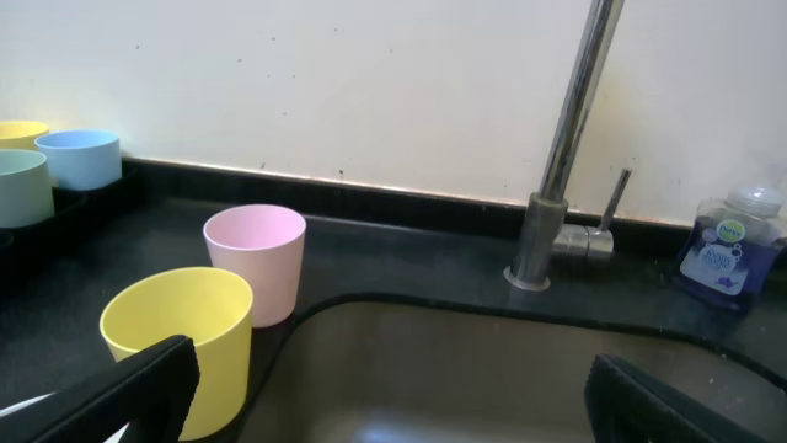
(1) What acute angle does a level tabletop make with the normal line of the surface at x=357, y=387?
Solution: 19 degrees
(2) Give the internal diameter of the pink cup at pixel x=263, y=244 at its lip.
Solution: 7 cm
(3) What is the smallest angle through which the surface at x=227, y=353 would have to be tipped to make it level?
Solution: 84 degrees
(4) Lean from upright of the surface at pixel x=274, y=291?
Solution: 6 degrees
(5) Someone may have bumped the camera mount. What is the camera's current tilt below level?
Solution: 26 degrees
